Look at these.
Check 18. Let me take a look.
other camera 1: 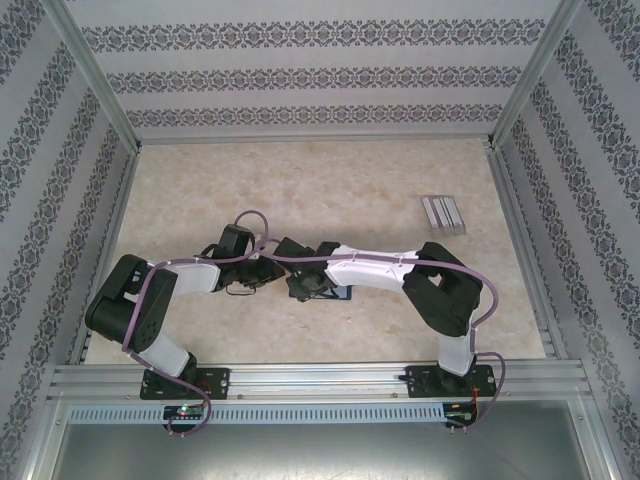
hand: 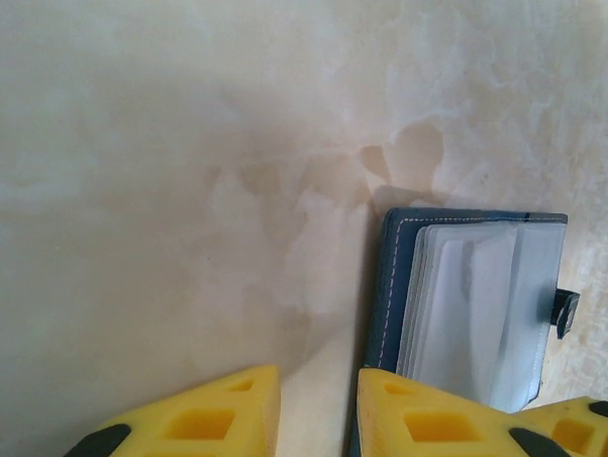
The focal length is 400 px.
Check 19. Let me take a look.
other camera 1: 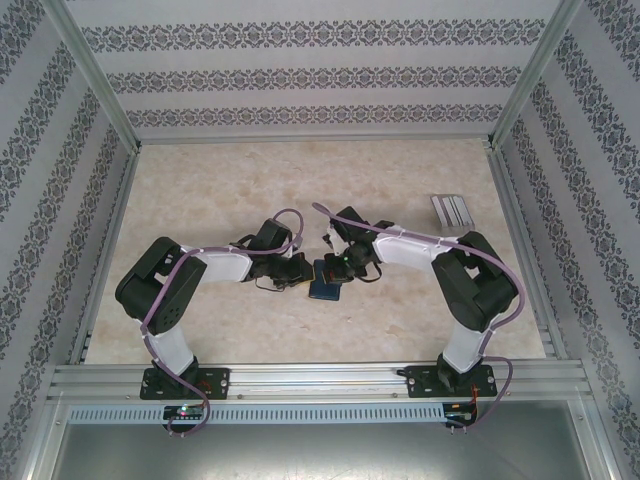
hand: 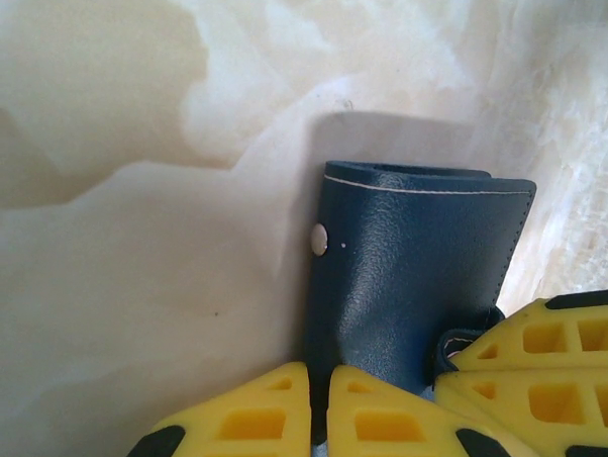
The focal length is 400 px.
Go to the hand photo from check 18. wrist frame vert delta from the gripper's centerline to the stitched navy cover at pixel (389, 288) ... 11 millimetres up
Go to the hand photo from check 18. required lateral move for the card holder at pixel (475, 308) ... Right
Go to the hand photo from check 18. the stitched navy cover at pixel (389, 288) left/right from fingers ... 19 millimetres right
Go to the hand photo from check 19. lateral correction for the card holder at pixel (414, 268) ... Right
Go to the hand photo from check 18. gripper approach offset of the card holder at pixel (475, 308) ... 46 millimetres
